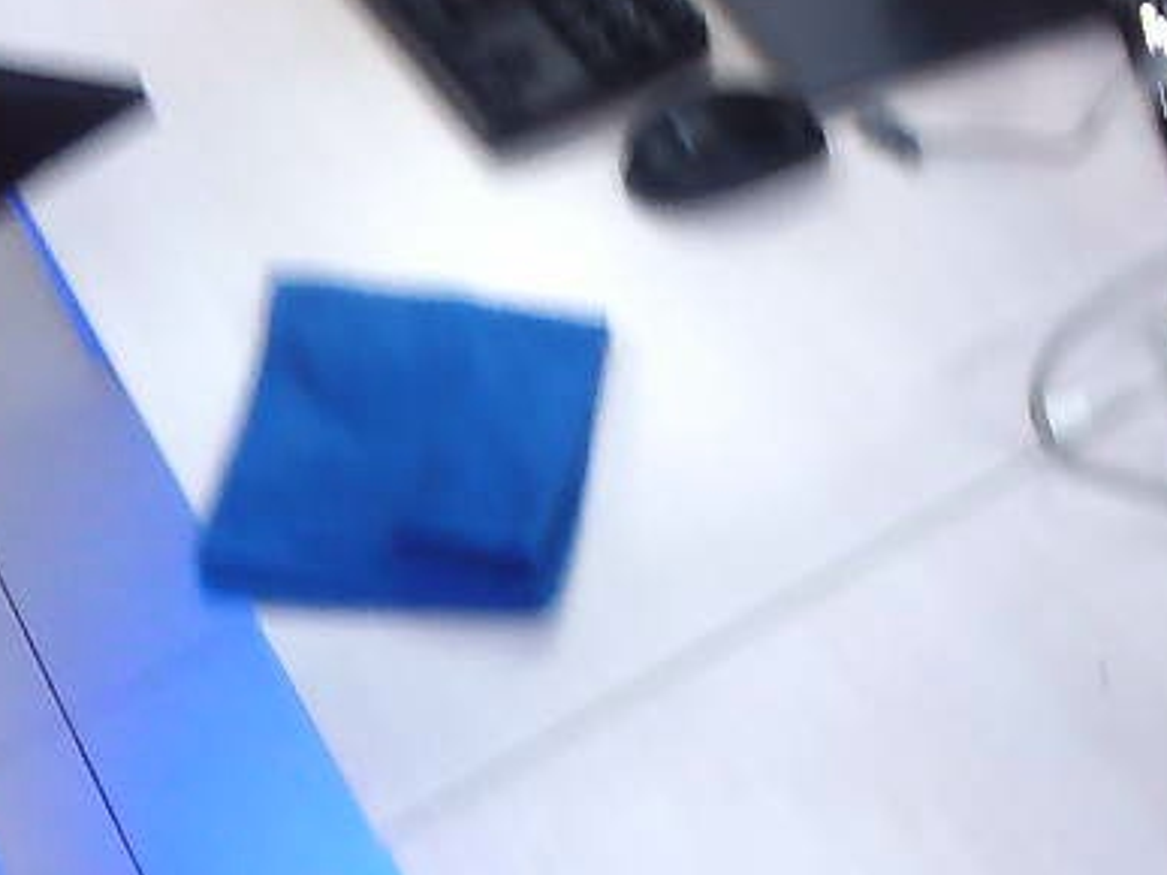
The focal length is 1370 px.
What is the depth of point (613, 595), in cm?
58.6
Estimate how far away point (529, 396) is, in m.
0.60
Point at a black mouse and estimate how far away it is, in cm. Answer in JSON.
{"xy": [701, 149], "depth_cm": 68.0}
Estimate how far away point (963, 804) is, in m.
0.56
